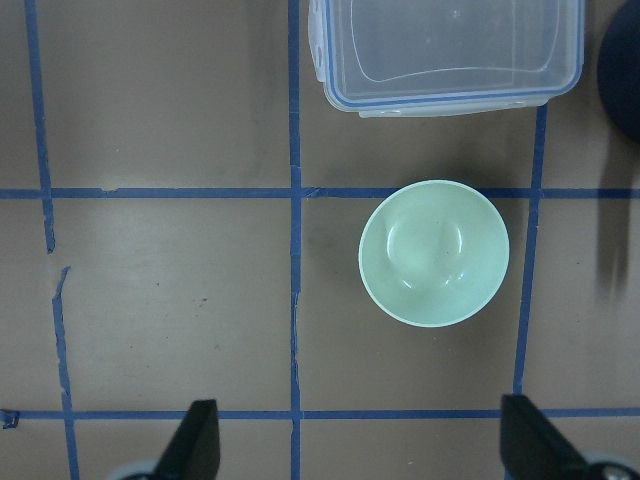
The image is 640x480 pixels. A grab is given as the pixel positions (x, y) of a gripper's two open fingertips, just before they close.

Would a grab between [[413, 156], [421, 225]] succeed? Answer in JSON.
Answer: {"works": true}

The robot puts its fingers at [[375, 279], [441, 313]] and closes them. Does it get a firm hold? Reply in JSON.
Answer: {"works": false, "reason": "too_narrow"}

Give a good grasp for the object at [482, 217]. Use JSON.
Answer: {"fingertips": [[390, 329], [427, 263]]}

